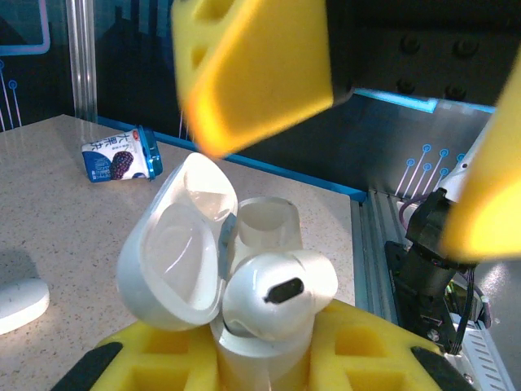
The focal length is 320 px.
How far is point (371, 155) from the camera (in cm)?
70.4
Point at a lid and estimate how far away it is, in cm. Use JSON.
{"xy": [171, 281], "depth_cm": 5.7}
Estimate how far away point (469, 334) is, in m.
0.40
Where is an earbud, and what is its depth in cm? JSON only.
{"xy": [275, 293], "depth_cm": 5.3}
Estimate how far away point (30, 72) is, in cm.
64.5
